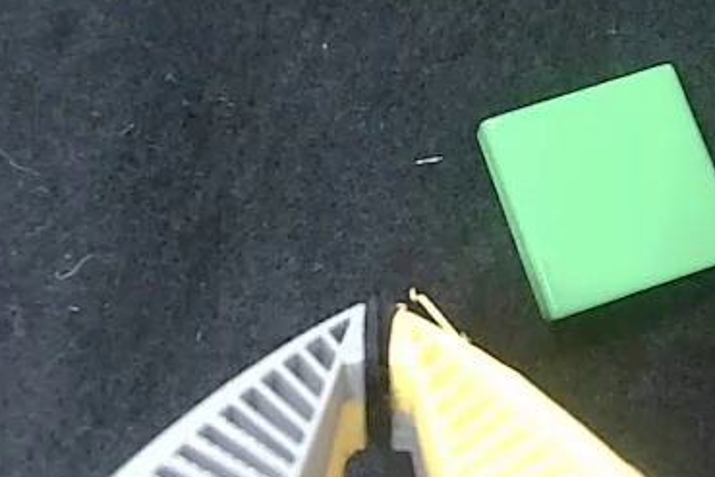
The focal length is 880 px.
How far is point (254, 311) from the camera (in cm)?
14.7
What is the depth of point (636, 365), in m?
0.15
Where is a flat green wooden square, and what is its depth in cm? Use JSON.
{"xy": [611, 190], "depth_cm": 14.5}
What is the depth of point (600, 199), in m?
0.14
